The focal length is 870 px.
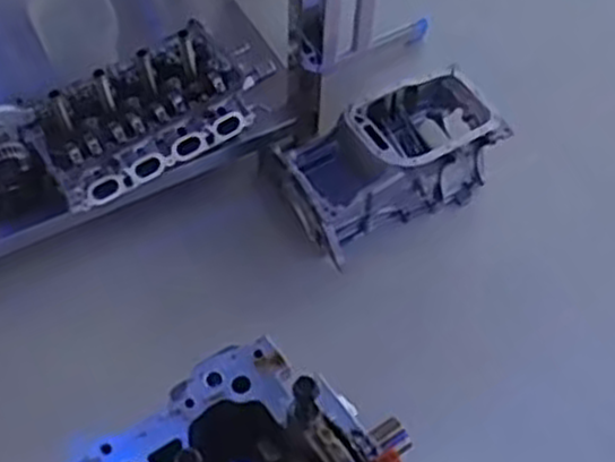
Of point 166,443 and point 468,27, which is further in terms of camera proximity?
point 468,27

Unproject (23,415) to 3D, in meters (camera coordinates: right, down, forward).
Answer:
(-0.617, 0.399, 1.888)

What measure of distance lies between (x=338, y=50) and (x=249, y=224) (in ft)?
1.422

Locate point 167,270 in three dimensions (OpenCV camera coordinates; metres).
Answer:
(-0.314, 0.088, 1.952)

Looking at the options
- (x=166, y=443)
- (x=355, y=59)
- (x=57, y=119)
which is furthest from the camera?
(x=355, y=59)

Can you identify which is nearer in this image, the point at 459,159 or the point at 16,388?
the point at 459,159

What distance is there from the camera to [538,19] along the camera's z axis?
95.04 inches

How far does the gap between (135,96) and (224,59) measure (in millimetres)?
187

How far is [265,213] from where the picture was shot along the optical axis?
6.283 feet

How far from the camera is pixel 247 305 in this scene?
6.481 feet

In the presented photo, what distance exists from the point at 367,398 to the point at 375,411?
0.036 meters

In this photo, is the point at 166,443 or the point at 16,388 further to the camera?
the point at 16,388

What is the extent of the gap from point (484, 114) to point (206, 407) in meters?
1.171

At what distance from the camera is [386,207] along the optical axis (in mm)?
1664

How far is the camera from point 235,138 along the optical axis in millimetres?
1686

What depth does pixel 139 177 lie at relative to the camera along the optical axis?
5.056 feet

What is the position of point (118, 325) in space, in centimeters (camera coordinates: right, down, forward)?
(-42.5, 21.2, 194.9)

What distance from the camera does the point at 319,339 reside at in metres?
1.980

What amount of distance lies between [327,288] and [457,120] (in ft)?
1.620

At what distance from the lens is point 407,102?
1.734 meters

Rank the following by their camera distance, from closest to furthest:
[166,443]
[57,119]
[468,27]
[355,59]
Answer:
1. [166,443]
2. [57,119]
3. [355,59]
4. [468,27]

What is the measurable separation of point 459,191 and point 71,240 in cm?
83.6

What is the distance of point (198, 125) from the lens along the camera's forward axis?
157.4 centimetres
